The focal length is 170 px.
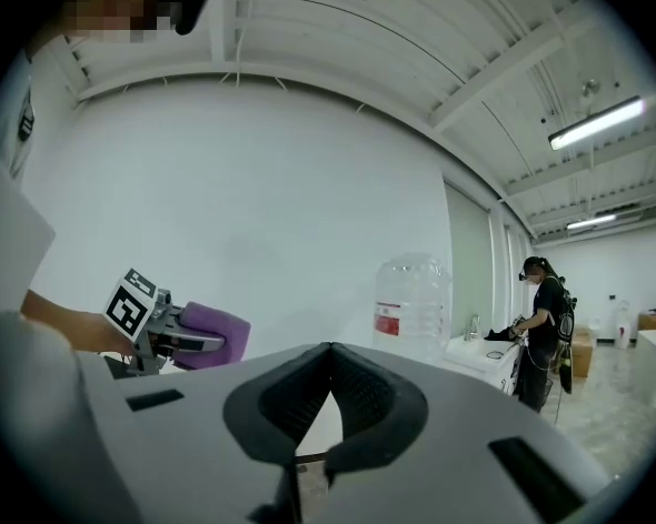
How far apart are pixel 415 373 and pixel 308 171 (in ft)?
3.437

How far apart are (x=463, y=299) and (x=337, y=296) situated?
140.2 cm

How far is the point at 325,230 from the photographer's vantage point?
90.7 cm

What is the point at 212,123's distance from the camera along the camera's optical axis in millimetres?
760

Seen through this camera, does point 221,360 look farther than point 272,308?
No

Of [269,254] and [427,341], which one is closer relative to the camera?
[427,341]

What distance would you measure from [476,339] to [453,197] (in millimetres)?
1548

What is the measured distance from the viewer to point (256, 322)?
752mm

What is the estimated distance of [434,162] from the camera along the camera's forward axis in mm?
1336

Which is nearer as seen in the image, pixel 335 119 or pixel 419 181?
pixel 335 119

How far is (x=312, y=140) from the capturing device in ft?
3.124

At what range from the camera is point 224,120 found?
78.3 cm

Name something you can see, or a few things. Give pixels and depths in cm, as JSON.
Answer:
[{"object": "cloth", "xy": [236, 338], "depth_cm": 26.5}, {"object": "bottle", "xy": [414, 302], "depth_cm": 47.7}]

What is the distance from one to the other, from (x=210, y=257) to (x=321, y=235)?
57.2 centimetres

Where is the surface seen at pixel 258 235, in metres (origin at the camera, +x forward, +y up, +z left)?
(0.799, 0.129, 0.346)

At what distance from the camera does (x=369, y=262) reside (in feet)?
3.176

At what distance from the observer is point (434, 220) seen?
1.200m

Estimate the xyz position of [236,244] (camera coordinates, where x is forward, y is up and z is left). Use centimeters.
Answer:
(76.2, 8.3, 44.7)
